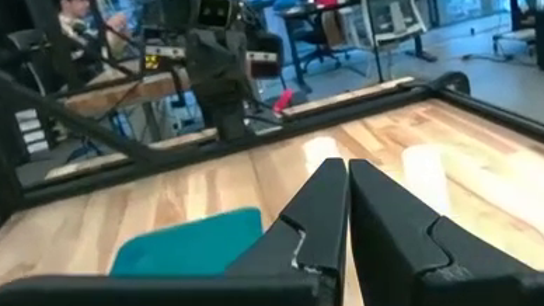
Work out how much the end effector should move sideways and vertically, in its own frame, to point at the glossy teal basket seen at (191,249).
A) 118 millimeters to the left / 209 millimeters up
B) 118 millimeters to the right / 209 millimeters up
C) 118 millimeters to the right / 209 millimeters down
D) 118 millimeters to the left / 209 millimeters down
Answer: D) 118 millimeters to the left / 209 millimeters down
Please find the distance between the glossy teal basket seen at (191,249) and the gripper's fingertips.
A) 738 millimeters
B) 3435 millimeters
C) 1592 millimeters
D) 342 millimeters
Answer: D) 342 millimeters
